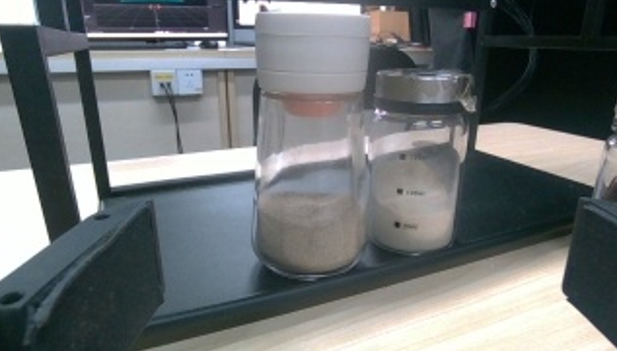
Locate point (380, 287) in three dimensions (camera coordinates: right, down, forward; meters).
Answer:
(0.050, 0.078, 0.292)

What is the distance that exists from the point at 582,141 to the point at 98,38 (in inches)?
79.70

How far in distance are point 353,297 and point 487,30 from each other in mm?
468

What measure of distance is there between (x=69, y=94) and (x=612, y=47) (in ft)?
5.791

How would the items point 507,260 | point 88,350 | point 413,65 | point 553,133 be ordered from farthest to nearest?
point 413,65, point 553,133, point 507,260, point 88,350

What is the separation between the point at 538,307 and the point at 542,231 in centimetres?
9.8

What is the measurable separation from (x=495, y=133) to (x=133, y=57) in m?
1.467

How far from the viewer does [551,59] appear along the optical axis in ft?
4.988

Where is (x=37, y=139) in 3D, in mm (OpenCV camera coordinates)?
(-115, -15, 183)

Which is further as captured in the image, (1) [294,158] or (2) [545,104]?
(2) [545,104]

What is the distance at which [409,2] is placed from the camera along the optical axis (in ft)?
1.490

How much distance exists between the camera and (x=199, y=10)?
220.2cm

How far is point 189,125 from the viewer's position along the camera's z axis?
1.860m

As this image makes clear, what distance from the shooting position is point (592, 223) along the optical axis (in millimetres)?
83

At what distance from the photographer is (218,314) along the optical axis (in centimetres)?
24.1

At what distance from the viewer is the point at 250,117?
6.390ft

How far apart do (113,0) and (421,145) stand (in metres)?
2.169

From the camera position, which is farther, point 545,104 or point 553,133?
point 545,104

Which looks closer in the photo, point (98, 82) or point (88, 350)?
point (88, 350)

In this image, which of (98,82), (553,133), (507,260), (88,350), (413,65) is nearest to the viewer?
(88,350)

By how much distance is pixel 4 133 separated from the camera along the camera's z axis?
1.615 m

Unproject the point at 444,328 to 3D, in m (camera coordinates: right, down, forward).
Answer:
(0.082, 0.092, 0.248)

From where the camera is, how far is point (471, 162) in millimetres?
546
